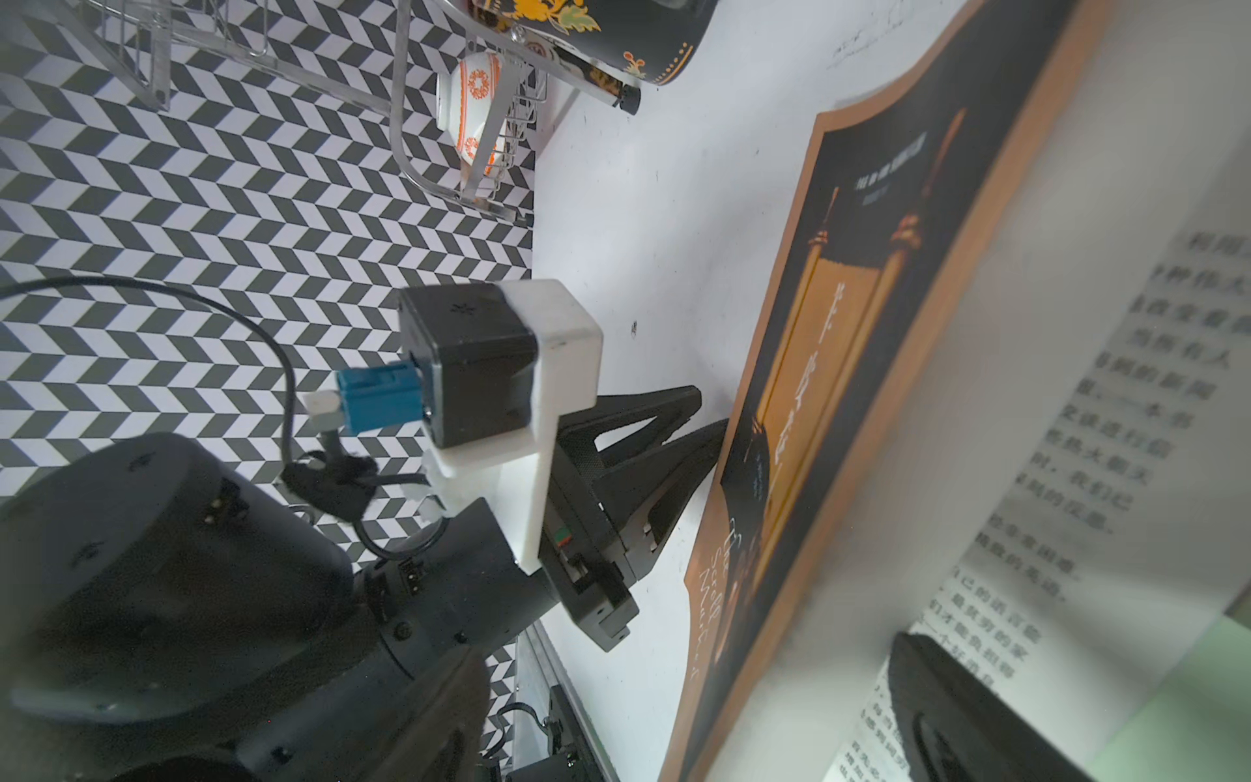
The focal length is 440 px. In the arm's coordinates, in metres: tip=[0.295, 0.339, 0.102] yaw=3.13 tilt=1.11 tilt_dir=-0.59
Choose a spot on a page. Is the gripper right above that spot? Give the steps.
Page: pixel (1101, 571)
Spot straight below the gripper: (648, 652)
Gap right in the picture ~ 0.050 m
Gap up in the picture ~ 0.016 m
Picture right, in the arm's axes = (cos(yaw), sin(yaw)) = (cos(3.13), sin(3.13)) = (-1.000, 0.012)
Picture up, in the arm's axes = (-sin(yaw), cos(yaw)) = (-0.012, -1.000)
Move = gap right * picture right + gap up * picture up = 0.050 * (-1.000, 0.012) + 0.016 * (-0.012, -1.000) = (-0.050, -0.015) m
New position = tip + move = (0.295, 0.339) + (-0.050, -0.015) = (0.245, 0.324) m
Distance to move = sqrt((-0.050)**2 + (-0.015)**2) = 0.052 m
Lined up (within 0.02 m)? 0.052 >= 0.02, so no
